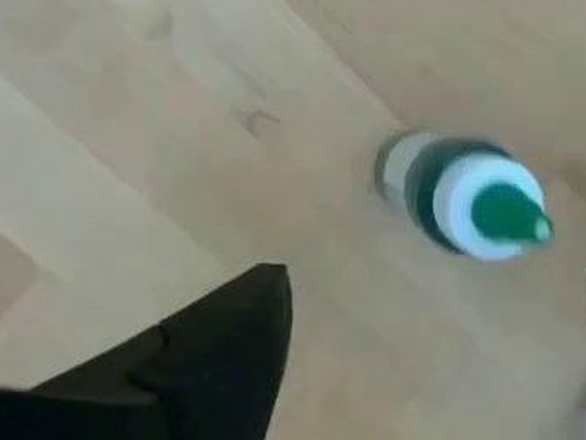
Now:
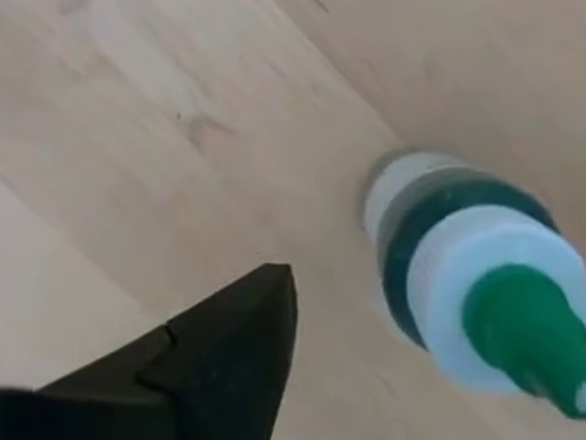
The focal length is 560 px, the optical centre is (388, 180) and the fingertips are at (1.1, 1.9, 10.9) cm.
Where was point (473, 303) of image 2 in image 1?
[476, 209]
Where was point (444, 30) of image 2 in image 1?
[432, 41]
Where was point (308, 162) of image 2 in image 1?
[336, 143]
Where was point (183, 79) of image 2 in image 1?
[241, 84]
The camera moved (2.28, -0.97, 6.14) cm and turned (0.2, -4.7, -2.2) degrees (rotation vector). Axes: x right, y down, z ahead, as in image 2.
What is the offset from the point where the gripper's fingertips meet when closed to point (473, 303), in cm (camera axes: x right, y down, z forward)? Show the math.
In image 1: (476, 209)
Lens distortion: small
With the camera's turn undone = (476, 209) rotated by (-0.2, 4.7, 2.2) degrees = (523, 216)
Disparity in y = 216 - 303 = -87 px
Pixels from centre = 216 - 180 = 36 px
Depth = (focal length * move down - pixels from centre * move ahead) / disparity = (560 * (-0.97) - 36 * 6.14) / (-87) = (-543.2 - 221.04) / (-87) = -764.24 / (-87) = 8.8 cm
Right of the camera = (x - centre x) * depth / focal length = (473 - 388) * 8.8 / 560 = 1.3 cm
Down from the camera = (y - centre y) * depth / focal length = (303 - 180) * 8.8 / 560 = 1.9 cm
From the fingertips = (right, down, depth) - fingertips = (1.3, 1.9, 8.8) - (1.1, 1.9, 10.9) = (0.2, 0.0, -2.1) cm
Between the fingers? yes
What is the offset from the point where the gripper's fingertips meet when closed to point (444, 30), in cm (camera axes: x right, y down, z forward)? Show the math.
In image 1: (432, 41)
Lens distortion: small
With the camera's turn undone = (432, 41) rotated by (-0.2, 4.7, 2.2) degrees = (484, 44)
Disparity in x = 484 - 444 = 40 px
Pixels from centre = 484 - 388 = 96 px
Depth = (focal length * move right - pixels from centre * move ahead) / disparity = (560 * 2.28 - 96 * 6.14) / 40 = (1276.8 - 589.44) / 40 = 687.36 / 40 = 17.2 cm
Right of the camera = (x - centre x) * depth / focal length = (444 - 388) * 17.2 / 560 = 1.7 cm
Down from the camera = (y - centre y) * depth / focal length = (30 - 180) * 17.2 / 560 = -4.6 cm
From the fingertips = (right, down, depth) - fingertips = (1.7, -4.6, 17.2) - (1.1, 1.9, 10.9) = (0.6, -6.5, 6.3) cm
Between the fingers? no
